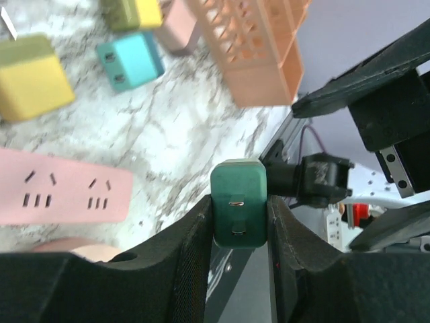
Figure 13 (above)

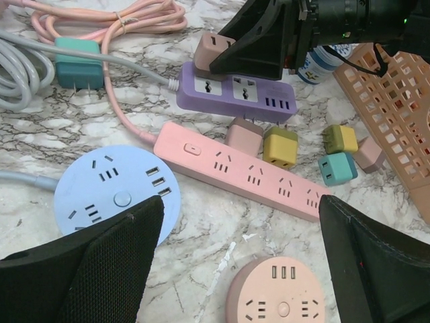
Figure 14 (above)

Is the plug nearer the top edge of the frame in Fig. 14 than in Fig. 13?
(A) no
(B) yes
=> A
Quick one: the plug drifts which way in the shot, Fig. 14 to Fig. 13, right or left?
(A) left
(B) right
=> A
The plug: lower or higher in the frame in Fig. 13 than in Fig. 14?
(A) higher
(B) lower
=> A
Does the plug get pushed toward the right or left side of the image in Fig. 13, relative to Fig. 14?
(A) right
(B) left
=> B
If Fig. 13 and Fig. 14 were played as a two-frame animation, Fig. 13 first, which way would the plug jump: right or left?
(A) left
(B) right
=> B
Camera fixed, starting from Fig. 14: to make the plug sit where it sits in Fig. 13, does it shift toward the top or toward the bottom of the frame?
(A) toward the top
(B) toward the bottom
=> A
